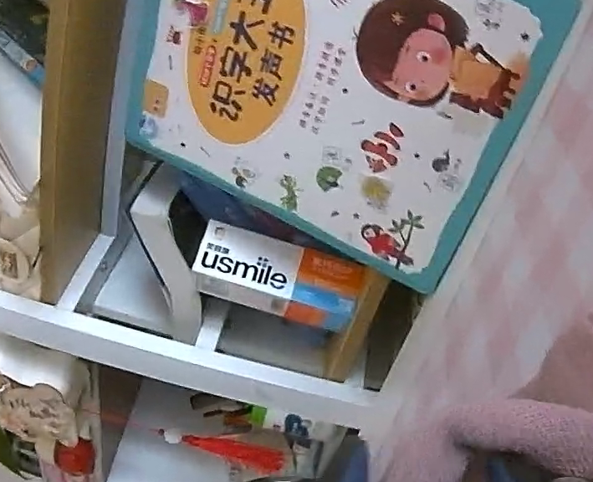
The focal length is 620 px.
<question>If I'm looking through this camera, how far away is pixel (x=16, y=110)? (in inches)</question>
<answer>Around 19.2 inches.</answer>
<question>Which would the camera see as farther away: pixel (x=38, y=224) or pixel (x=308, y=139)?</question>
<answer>Pixel (x=38, y=224).</answer>
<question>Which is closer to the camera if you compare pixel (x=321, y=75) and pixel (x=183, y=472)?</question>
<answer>Pixel (x=321, y=75).</answer>
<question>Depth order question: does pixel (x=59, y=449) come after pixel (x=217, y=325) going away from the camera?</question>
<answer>Yes.</answer>
